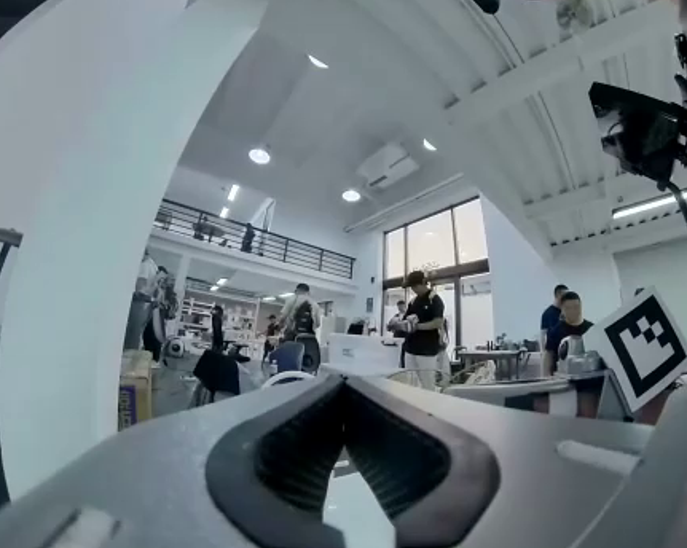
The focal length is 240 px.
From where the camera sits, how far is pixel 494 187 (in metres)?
2.066

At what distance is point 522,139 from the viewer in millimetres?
1671

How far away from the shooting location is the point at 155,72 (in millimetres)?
394

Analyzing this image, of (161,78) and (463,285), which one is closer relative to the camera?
(161,78)

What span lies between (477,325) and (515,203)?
3290 mm

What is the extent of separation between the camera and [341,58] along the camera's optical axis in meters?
1.042

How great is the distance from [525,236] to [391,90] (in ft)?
9.624

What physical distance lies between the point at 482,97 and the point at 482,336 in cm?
474.0

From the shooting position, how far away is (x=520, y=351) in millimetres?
3296

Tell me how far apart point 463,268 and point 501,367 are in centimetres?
258.1

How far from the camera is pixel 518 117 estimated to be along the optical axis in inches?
57.67

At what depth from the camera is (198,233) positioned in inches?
222.13

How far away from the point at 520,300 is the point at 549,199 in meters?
2.383

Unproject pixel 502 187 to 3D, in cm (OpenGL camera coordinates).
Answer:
(165.6, 88.5, -214.9)

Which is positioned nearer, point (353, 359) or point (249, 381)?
point (249, 381)

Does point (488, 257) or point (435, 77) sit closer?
point (435, 77)

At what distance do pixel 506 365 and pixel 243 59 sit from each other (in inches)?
294.07

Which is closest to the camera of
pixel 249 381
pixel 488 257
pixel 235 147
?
pixel 249 381

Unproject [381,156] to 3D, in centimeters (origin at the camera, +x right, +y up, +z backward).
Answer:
(94.5, 286.8, -548.6)

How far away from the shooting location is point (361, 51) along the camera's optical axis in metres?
1.052

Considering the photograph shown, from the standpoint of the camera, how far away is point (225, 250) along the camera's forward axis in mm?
5640

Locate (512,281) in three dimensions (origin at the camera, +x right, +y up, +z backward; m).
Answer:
(3.385, -0.174, -4.287)

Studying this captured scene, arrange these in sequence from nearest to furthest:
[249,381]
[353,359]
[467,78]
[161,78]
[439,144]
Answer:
[161,78] < [249,381] < [467,78] < [439,144] < [353,359]
